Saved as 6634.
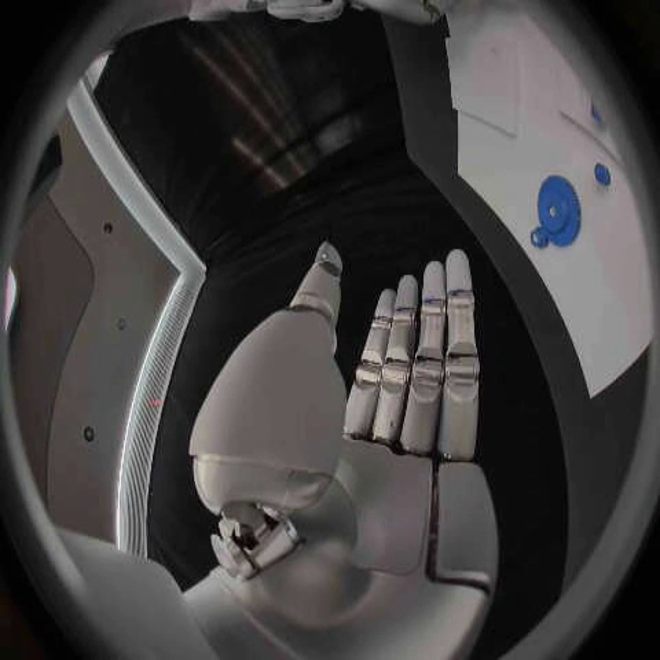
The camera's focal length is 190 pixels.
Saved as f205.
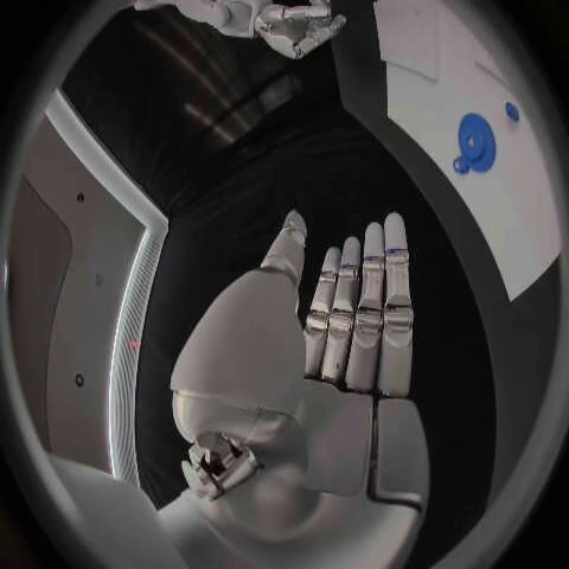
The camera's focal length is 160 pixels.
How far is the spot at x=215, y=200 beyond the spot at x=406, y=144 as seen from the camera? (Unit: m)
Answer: around 1.05 meters
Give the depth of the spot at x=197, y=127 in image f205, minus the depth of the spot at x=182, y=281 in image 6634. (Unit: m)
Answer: -0.62 meters
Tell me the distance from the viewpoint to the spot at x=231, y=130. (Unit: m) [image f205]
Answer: around 1.05 meters
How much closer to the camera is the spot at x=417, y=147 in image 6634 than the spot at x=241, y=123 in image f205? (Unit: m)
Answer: 0.61 meters
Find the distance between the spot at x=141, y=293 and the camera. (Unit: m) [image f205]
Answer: around 1.33 meters
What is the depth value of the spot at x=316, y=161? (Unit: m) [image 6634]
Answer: around 1.09 meters
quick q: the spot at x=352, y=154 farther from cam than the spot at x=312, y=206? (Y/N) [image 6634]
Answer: N
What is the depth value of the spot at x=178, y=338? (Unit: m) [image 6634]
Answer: around 1.45 meters
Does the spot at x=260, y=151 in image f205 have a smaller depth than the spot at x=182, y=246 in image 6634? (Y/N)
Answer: Y
